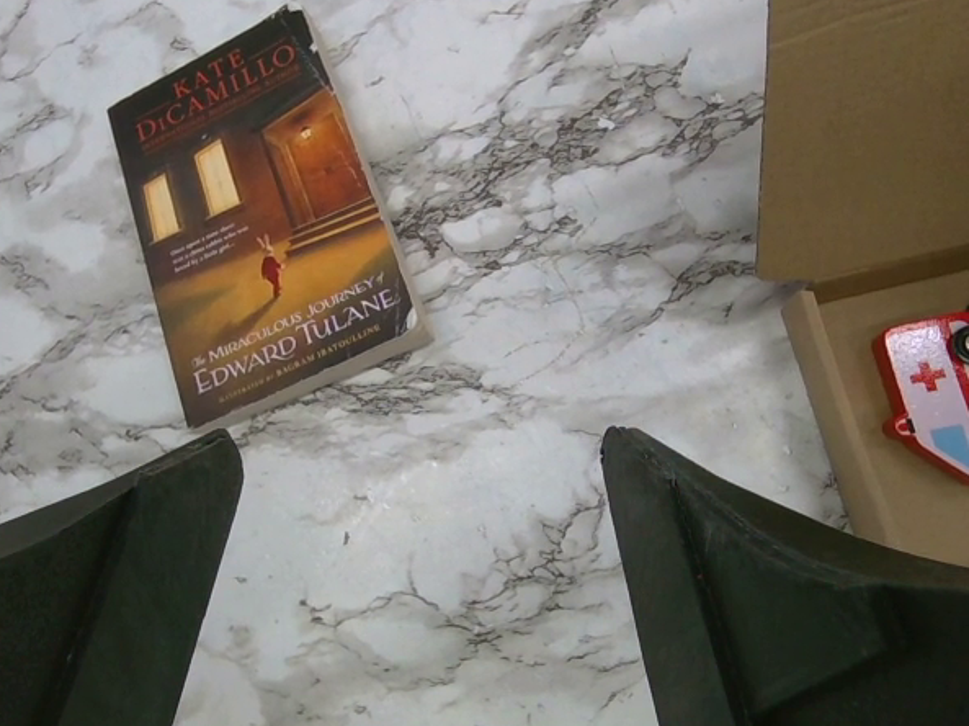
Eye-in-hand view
Operator: If you stood where the camera is, facing the same way, which way, right or left, would you turn your head to look straight at the dark book?
Robot: Left.
Operator: If a wipe transition reveals the image starting from the right edge, is the gripper revealed after or before the dark book?
Robot: Before.
